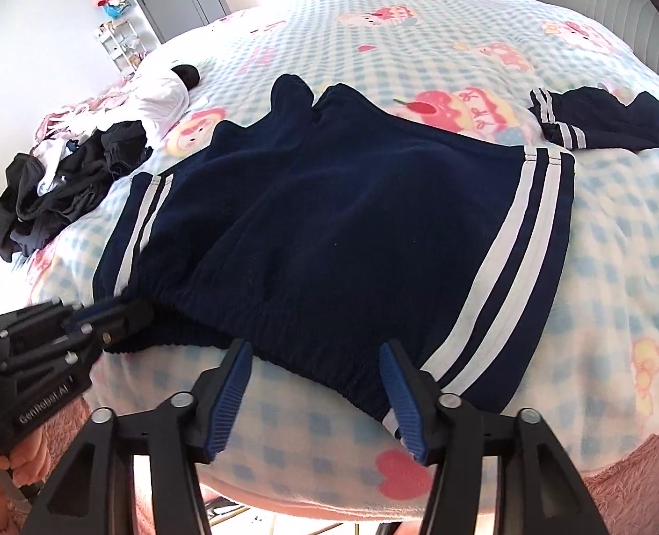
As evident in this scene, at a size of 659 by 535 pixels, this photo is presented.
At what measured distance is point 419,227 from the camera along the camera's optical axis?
0.524 feet

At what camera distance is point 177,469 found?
4.6 cm

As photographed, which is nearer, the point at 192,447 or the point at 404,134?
the point at 192,447

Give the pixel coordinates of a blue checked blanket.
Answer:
(619, 256)

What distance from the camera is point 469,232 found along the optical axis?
0.154 meters

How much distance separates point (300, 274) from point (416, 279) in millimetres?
64

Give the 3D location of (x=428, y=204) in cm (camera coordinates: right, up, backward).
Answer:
(6.1, 3.8, -16.6)

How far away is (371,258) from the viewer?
157 millimetres

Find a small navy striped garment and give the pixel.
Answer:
(596,116)

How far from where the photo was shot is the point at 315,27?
1.757ft

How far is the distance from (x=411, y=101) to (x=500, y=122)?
103 millimetres

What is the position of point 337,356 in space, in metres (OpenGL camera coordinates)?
(0.005, -0.046, -0.145)

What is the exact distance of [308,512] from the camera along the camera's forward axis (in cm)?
14.9

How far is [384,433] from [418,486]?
0.130 ft

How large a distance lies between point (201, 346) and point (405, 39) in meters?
0.590

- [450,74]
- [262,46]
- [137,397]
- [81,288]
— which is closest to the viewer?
[137,397]

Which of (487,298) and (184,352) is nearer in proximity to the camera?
(487,298)

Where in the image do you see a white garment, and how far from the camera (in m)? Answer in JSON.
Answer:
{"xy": [161, 99], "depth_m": 0.377}

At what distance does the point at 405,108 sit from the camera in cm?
26.7

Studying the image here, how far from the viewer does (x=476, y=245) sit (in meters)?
0.149
